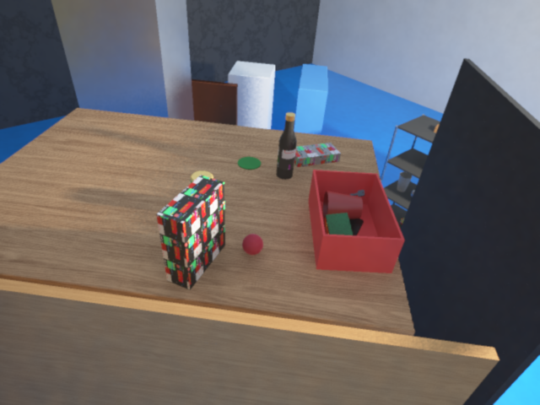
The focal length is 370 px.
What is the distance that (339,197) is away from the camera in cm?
107.1

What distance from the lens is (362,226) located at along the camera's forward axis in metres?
1.107

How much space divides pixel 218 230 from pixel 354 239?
0.342m

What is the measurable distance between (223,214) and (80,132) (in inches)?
34.94

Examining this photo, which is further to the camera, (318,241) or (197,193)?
(318,241)

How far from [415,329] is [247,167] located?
0.948m

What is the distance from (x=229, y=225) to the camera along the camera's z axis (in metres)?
1.076

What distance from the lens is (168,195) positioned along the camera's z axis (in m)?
1.175

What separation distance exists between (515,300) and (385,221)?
1.170ft

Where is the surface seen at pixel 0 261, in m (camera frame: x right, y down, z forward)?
(-0.674, 0.147, 0.916)

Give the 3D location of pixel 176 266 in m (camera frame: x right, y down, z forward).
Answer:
(-0.216, 0.147, 0.847)

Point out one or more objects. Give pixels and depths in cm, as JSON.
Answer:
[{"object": "box", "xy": [316, 154], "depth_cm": 136.7}, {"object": "cup", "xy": [342, 204], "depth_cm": 106.4}, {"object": "coaster", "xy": [249, 163], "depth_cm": 135.4}]

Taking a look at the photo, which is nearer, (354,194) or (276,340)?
(276,340)

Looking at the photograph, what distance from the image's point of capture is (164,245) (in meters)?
0.823

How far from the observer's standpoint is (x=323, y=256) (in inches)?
36.68

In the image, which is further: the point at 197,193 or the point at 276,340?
the point at 197,193

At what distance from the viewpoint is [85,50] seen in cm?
189.5

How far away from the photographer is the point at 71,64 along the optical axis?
1950 mm
